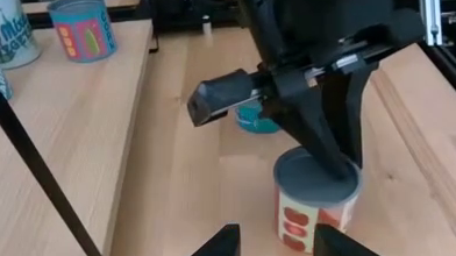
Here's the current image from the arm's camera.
How far do the fingertips need to slide left or right to match up with the teal can located at 249,121? Tell me briefly. -> Close to 0.2 cm left.
How far off is the teal can located at 249,121 from whoever took this picture? Answer in a sentence. -> Its depth is about 40.1 cm.
How far off is the pink-labelled can located at 315,197 from the hand's fingertips? Tell me briefly. -> approx 15.5 cm
